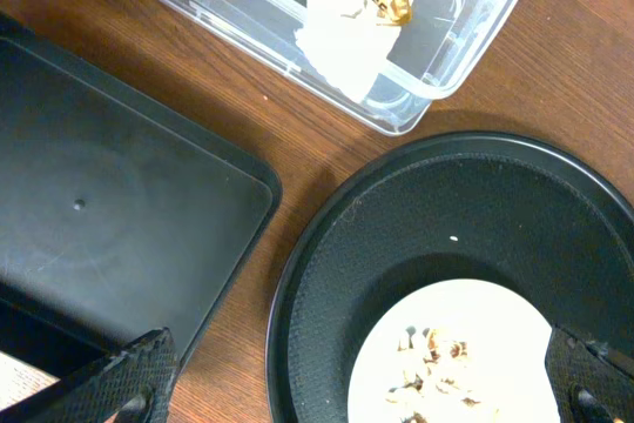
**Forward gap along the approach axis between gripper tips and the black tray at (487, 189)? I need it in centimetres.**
24.5 cm

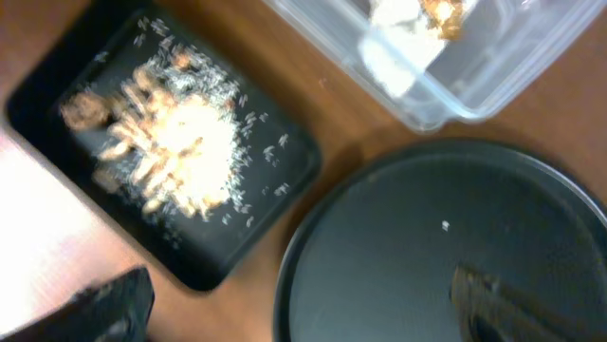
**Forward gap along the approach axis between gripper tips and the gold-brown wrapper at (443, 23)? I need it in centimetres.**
24.6 cm

